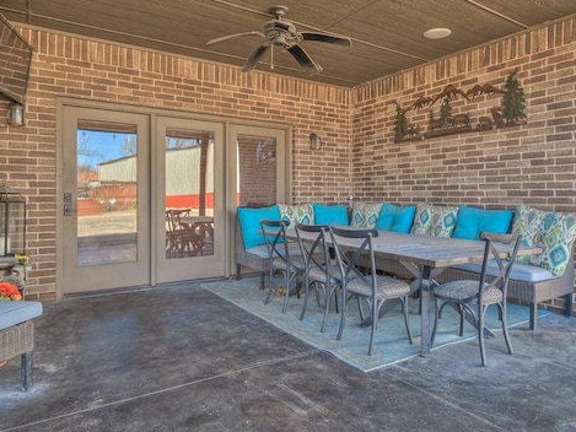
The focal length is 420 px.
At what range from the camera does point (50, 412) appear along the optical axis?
2.27m

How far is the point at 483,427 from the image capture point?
208 cm

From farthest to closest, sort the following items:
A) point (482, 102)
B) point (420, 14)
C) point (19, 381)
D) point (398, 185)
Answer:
1. point (398, 185)
2. point (482, 102)
3. point (420, 14)
4. point (19, 381)

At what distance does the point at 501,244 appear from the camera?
3124mm

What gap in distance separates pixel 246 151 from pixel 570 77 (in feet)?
12.6

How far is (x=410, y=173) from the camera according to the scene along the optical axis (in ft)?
18.6

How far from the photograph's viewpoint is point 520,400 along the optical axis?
2331mm

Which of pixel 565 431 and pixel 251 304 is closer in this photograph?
pixel 565 431

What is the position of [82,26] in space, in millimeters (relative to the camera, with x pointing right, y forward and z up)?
(-2114, 4284, 1963)

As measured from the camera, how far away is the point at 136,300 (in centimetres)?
459

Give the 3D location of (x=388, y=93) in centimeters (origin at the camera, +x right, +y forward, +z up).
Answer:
(146, 598, 178)

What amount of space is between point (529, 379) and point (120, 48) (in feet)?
16.5

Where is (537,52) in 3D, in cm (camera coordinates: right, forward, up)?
(256, 416, 169)

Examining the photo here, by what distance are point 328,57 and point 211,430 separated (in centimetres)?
434

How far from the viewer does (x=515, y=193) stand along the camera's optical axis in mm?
4429

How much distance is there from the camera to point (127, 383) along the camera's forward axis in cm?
261

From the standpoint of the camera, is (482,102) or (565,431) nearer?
(565,431)

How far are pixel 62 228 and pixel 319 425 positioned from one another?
3728 mm

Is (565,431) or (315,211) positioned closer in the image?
(565,431)

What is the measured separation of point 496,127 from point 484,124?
154mm

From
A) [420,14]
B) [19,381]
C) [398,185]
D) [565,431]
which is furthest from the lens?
[398,185]

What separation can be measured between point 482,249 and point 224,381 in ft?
6.64

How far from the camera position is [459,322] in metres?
3.63
